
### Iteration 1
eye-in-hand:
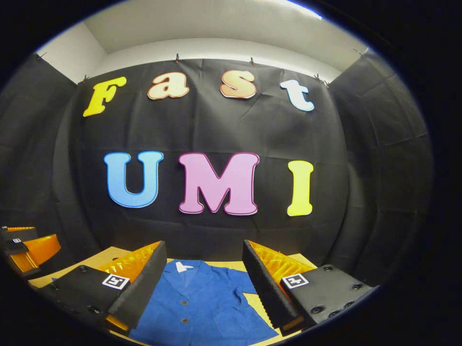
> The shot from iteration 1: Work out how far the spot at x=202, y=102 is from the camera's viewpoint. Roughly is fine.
roughly 74 cm

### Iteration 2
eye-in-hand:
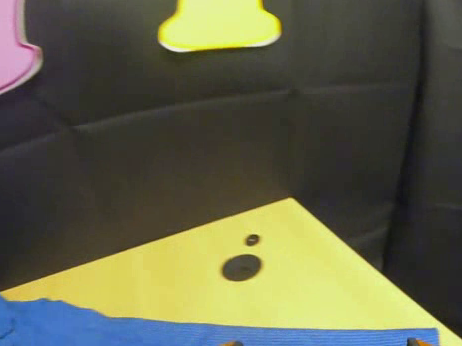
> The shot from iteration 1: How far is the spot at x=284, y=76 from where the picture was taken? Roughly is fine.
roughly 87 cm
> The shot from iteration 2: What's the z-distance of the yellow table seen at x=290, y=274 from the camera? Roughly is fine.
roughly 35 cm
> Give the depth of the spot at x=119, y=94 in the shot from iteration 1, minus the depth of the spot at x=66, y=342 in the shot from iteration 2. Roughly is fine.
38 cm
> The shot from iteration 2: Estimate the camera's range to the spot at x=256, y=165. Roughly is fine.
roughly 55 cm
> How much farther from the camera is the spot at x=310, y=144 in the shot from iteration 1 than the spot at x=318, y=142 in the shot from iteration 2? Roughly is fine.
22 cm
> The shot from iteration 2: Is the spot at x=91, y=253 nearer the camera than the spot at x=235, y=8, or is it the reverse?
the spot at x=235, y=8
